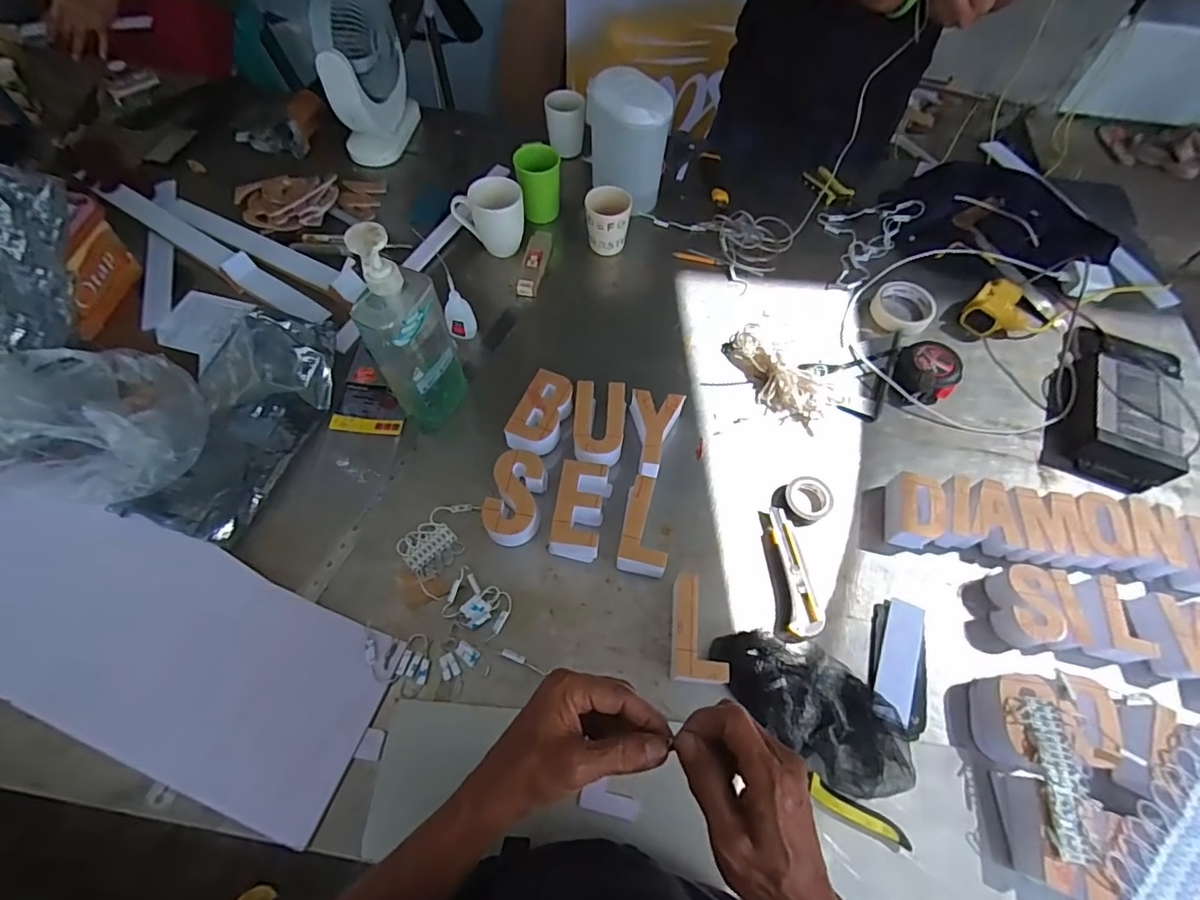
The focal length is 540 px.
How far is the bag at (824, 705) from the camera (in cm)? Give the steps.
Opposite edges: (732, 634), (909, 791)
Real size ≈ 24.7 cm
Size in pixels = √((909 − 732)² + (791 − 634)²) = 237 px
Depth = focal length × real size ÷ size in pixels = 540 × 24.7 ÷ 237 = 56.3 cm
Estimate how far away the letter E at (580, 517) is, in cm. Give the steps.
Opposite edges: (590, 462), (570, 559)
Real size ≈ 12.1 cm
Size in pixels = √((590 − 570)² + (559 − 462)²) = 99 px
Depth = focal length × real size ÷ size in pixels = 540 × 12.1 ÷ 99 = 66.0 cm
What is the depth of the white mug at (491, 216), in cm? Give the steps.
Opposite edges: (494, 175), (494, 256)
Real size ≈ 13.0 cm
Size in pixels = 256 − 175 = 81 px
Depth = focal length × real size ÷ size in pixels = 540 × 13.0 ÷ 81 = 86.7 cm
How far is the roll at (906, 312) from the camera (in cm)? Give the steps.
Opposite edges: (868, 308), (936, 308)
Real size ≈ 10.8 cm
Size in pixels = 936 − 868 = 68 px
Depth = focal length × real size ÷ size in pixels = 540 × 10.8 ÷ 68 = 85.8 cm
